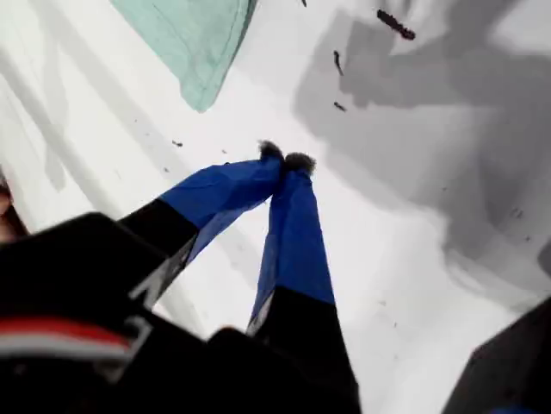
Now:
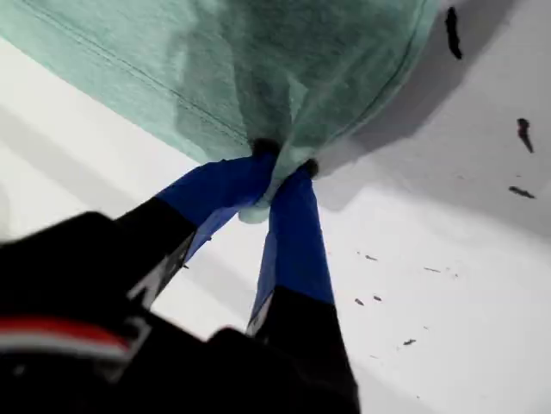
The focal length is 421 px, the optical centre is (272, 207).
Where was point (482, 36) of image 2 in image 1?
out of view
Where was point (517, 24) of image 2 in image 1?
out of view
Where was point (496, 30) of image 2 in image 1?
out of view
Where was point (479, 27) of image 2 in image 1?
out of view
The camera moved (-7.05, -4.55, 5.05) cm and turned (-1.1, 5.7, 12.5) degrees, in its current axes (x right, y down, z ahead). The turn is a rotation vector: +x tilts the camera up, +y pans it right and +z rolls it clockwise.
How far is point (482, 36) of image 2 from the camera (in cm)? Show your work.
Same point in image 1: out of view, so can't triangulate
Depth by eye: about 10.8 cm
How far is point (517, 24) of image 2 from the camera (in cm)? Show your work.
Same point in image 1: out of view, so can't triangulate
Depth by eye: about 10.3 cm
